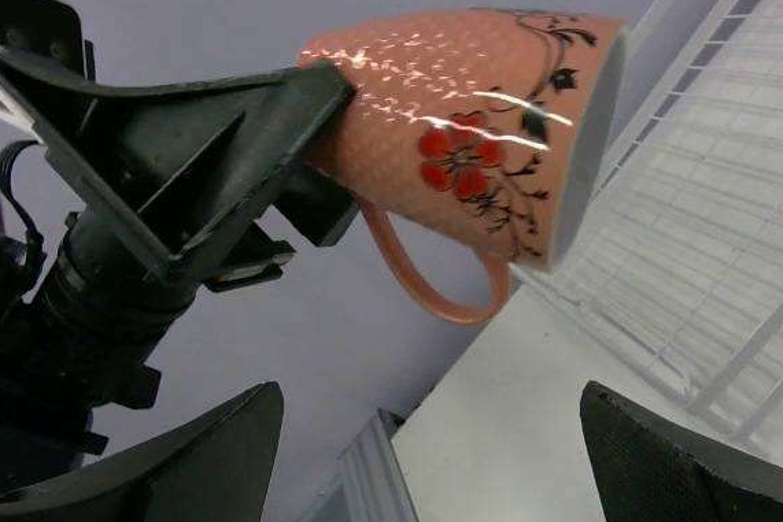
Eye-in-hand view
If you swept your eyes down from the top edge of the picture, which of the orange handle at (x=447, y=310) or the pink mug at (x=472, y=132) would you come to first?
the pink mug
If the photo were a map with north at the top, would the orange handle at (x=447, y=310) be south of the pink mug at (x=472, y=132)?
yes
